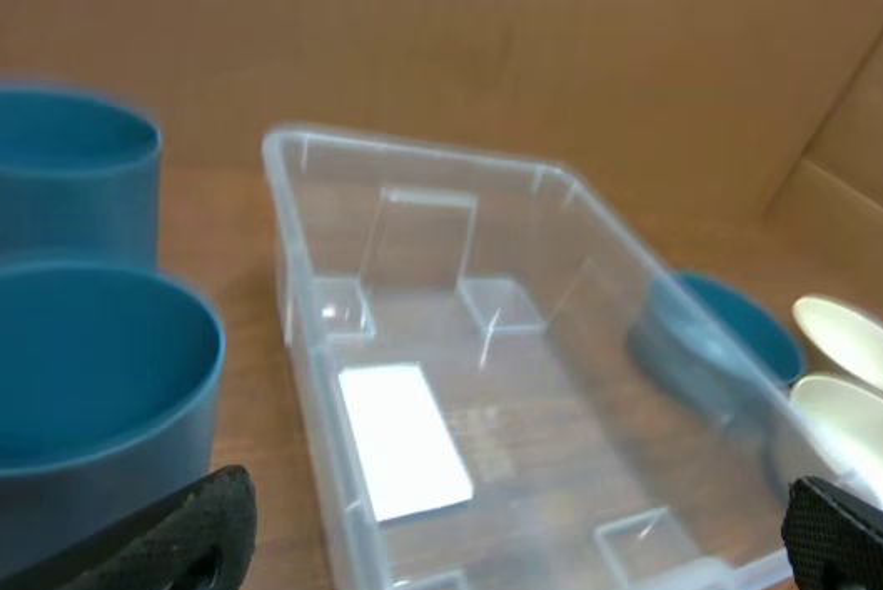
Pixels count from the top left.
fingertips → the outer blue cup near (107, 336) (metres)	0.20
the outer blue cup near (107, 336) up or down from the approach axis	down
